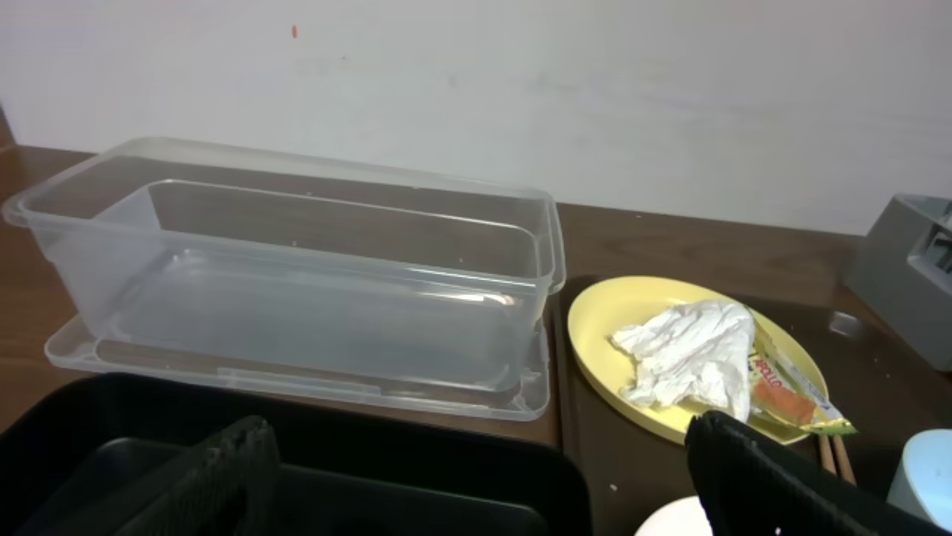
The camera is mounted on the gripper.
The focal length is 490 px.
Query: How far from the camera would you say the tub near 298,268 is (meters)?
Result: 0.269 meters
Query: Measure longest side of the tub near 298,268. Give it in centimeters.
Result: 30.2 centimeters
